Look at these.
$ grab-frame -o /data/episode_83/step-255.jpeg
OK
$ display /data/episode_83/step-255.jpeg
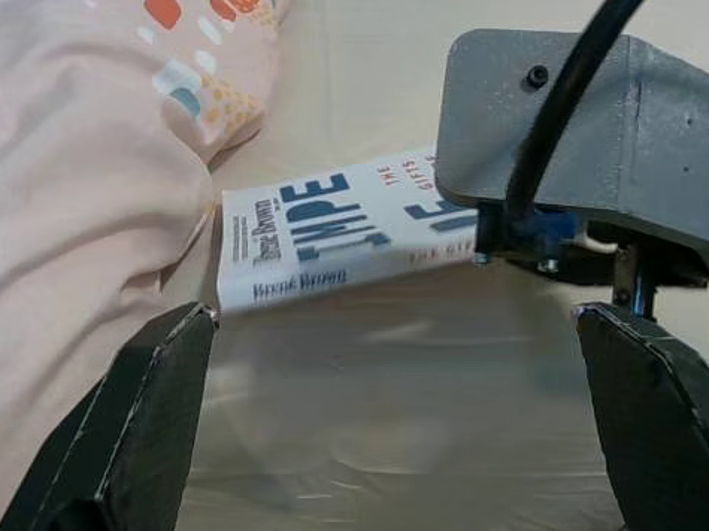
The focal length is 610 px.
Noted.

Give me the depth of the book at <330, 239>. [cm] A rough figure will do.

approx. 30 cm

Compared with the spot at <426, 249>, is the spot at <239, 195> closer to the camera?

no

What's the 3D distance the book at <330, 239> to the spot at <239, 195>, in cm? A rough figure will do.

approx. 8 cm

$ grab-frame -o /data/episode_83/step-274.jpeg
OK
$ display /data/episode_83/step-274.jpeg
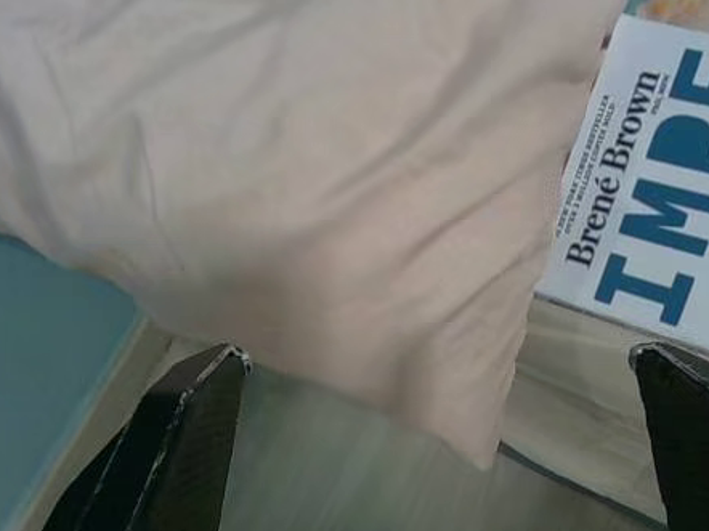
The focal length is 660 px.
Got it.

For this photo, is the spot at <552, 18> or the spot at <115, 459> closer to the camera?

the spot at <115, 459>

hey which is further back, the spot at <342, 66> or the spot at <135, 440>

the spot at <342, 66>

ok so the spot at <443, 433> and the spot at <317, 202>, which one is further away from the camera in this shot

the spot at <443, 433>

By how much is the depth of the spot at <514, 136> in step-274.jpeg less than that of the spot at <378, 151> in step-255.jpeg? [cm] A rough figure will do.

12 cm

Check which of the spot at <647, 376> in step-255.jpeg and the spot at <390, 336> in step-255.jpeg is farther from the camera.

the spot at <390, 336> in step-255.jpeg

